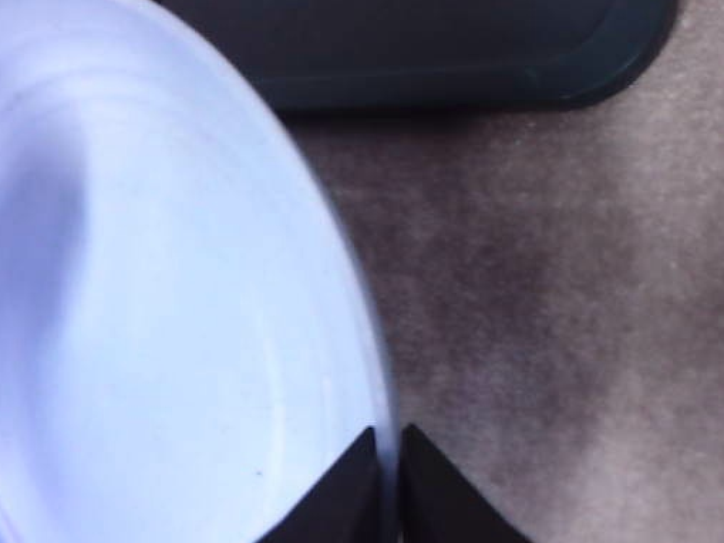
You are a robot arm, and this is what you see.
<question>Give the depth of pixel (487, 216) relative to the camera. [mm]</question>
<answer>roughly 174 mm</answer>
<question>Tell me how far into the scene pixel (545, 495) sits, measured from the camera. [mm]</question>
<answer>roughly 159 mm</answer>
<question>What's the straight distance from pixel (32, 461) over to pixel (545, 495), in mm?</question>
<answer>roughly 148 mm</answer>
